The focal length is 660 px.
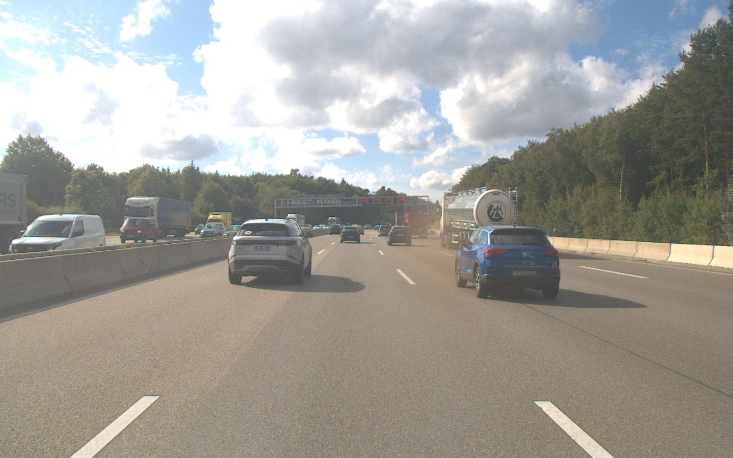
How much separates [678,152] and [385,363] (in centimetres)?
7791

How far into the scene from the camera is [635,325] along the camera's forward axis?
10.5 m

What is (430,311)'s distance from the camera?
39.9 feet

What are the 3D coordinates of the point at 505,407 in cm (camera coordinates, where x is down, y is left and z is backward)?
(147, -120, -573)

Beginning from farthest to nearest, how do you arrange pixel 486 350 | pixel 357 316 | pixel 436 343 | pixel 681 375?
pixel 357 316 > pixel 436 343 > pixel 486 350 > pixel 681 375

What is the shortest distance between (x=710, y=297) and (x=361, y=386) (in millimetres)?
11523

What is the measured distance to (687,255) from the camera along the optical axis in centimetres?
2826

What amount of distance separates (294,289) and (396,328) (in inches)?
243

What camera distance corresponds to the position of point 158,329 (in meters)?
9.65

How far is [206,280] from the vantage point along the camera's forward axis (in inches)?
720

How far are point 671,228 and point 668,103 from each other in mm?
21312

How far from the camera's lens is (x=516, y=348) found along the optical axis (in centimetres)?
841

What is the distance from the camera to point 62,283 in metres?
14.1

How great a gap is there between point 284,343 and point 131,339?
2057 millimetres

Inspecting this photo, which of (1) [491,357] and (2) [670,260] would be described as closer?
(1) [491,357]

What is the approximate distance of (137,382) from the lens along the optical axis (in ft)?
21.2

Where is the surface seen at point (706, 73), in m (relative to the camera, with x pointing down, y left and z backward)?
(-15.07, -34.43, -67.11)

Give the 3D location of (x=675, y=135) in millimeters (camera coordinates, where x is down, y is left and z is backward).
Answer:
(-9056, -31363, -67220)

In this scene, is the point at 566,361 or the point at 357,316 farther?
the point at 357,316

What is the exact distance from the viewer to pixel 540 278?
1279cm

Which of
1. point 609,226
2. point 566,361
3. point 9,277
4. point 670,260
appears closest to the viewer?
point 566,361

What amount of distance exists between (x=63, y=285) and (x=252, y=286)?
14.7ft

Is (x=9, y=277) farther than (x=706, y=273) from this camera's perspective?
No
